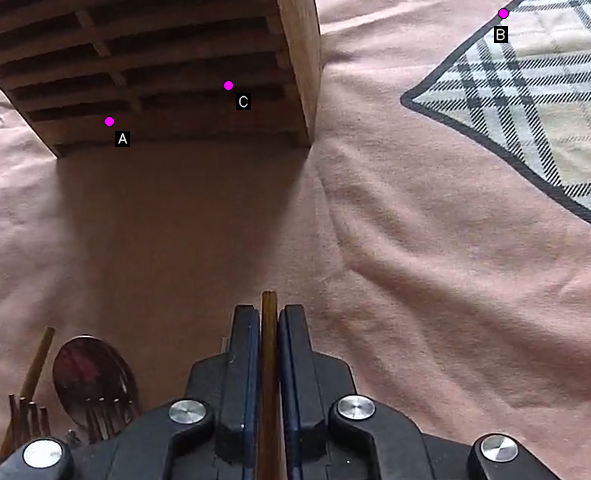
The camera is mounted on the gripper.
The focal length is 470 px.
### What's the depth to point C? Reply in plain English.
The picture puts point C at a depth of 173mm.

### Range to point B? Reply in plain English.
The range from the camera to point B is 216mm.

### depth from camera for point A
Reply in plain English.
The range from the camera to point A is 199mm.

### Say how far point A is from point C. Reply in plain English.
The direct distance between point A and point C works out to 66mm.

